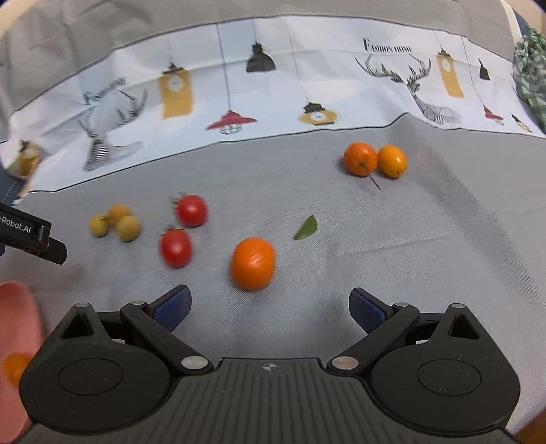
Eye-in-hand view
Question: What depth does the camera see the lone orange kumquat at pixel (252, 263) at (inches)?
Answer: 7.1 in.

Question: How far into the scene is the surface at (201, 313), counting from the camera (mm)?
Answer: 184 mm.

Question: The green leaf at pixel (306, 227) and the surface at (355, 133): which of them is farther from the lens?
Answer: The surface at (355, 133).

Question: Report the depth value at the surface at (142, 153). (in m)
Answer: 0.357 m.

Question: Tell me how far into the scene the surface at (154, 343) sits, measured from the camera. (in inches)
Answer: 2.5 in.

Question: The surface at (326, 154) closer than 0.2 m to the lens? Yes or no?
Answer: No.

